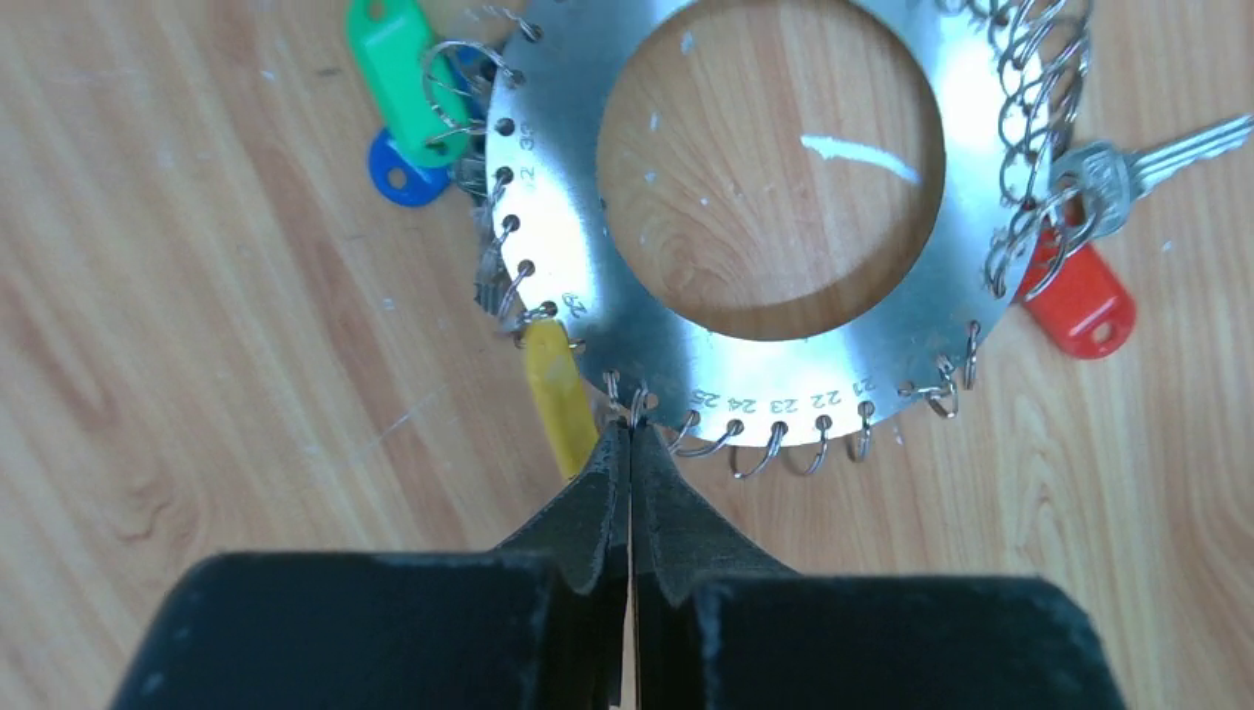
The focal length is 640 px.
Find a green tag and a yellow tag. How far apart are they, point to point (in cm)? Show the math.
Green tag: at (389, 30), depth ≈ 16.2 cm
Yellow tag: at (555, 383), depth ≈ 17.4 cm
Offset across the image ≈ 9.9 cm
Depth offset = 17.4 - 16.2 = 1.2 cm
Distance = √(offset across the image² + depth offset²) = √(9.9² + 1.2²) = 10.0 cm
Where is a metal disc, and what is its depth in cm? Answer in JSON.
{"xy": [763, 383], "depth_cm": 18.0}
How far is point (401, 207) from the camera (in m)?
0.181
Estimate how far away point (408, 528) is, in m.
0.210
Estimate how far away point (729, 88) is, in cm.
16.7
